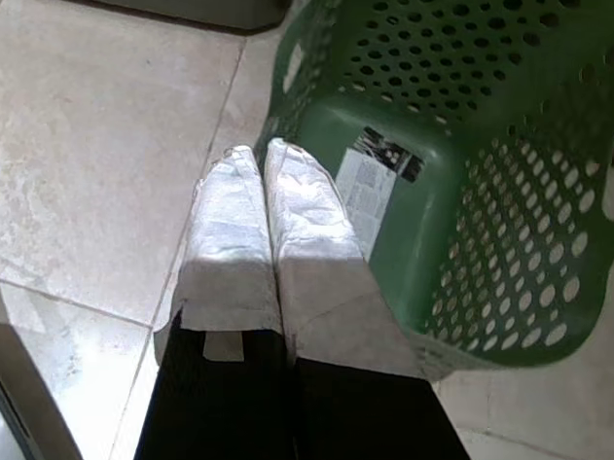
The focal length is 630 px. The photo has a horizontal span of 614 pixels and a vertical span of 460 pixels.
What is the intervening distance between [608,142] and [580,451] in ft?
1.30

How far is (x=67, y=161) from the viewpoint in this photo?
746mm

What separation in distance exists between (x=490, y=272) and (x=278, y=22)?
433 millimetres

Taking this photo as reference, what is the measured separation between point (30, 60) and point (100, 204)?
0.23 metres

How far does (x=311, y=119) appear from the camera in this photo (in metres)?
0.83

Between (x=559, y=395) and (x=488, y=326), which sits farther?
(x=559, y=395)

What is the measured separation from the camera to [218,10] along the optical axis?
0.79 m

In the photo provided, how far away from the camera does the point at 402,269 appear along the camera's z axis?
808 mm

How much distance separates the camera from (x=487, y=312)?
2.110 feet

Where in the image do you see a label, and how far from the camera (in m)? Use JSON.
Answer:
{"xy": [378, 178], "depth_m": 0.832}

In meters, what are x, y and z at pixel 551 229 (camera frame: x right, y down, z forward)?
(0.215, -0.003, 0.607)

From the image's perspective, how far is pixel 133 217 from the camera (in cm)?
74.5

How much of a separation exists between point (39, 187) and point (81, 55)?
193mm

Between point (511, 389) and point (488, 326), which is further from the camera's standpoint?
point (511, 389)

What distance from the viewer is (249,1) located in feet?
2.53

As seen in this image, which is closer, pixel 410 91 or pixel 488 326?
pixel 488 326

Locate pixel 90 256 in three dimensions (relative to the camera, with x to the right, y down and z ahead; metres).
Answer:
(-0.254, 0.031, 0.719)

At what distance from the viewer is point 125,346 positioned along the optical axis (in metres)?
0.70
